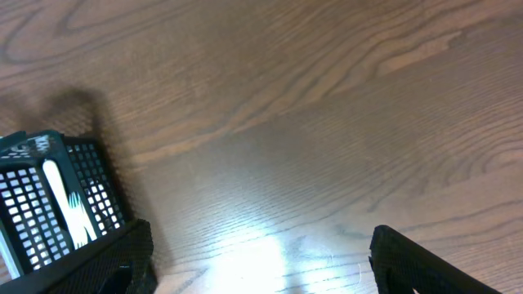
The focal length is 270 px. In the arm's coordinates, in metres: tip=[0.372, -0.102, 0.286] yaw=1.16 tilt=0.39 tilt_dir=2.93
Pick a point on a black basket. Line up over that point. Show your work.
Black basket: pixel (35, 238)
Going straight down, the gripper lands at: (276, 159)
Offset right in the image ≈ -0.343 m
Offset up in the image ≈ -0.114 m
Image right, in the arm's axes = (cos(yaw), sin(yaw)) = (cos(1.16), sin(1.16)) = (0.399, 0.917)
Image up, in the arm's axes = (-sin(yaw), cos(yaw)) = (-0.917, 0.399)
Move = offset right × image right + offset up × image up = -0.343 × (0.399, 0.917) + (-0.114) × (-0.917, 0.399) = (-0.032, -0.360) m
Goal = tip + move = (0.372, -0.102) + (-0.032, -0.360) = (0.340, -0.462) m
Distance to move = √((-0.032)² + (-0.360)²) = 0.361 m
Lined up already (within 0.02 m)? 0.361 ≥ 0.02, so no
